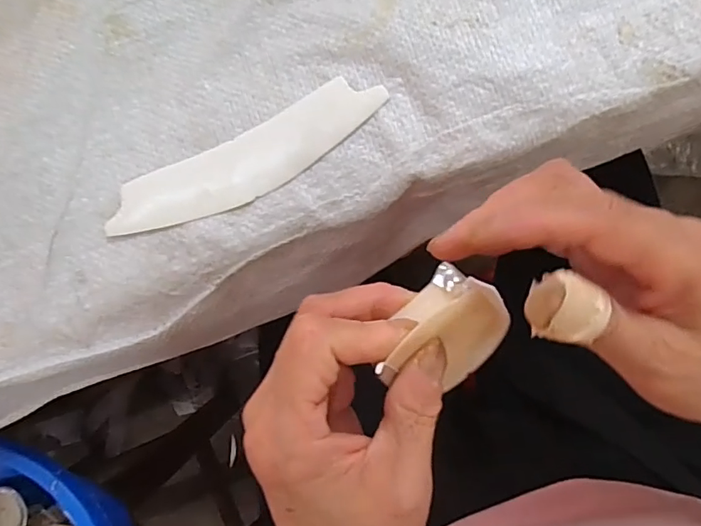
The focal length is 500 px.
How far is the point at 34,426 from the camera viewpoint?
2.953ft

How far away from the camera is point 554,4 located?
249mm

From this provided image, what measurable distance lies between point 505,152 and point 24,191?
0.25 m

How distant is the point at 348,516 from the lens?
166mm

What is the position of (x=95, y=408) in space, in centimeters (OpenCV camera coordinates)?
(-49.4, 28.3, 96.8)

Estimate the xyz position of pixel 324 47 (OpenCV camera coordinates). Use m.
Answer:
(-0.014, -0.112, 0.260)

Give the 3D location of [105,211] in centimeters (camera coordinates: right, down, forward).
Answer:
(-13.2, -2.8, 26.8)

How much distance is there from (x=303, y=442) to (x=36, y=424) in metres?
0.94

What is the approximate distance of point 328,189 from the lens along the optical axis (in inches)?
10.04

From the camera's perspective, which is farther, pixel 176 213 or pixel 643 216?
pixel 176 213

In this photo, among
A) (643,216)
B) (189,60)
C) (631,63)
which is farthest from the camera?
(189,60)

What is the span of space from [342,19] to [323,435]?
20.5 cm

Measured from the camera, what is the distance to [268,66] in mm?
264

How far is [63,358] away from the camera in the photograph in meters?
0.27

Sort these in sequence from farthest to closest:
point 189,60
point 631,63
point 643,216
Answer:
1. point 189,60
2. point 631,63
3. point 643,216

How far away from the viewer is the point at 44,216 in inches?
10.32

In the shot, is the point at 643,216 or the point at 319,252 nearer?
the point at 643,216

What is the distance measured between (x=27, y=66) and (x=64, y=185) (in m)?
0.07

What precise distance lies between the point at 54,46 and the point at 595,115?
11.04 inches

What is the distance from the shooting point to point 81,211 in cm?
26.6

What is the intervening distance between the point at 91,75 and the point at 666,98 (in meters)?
0.30

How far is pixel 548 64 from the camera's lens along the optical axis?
0.24 m
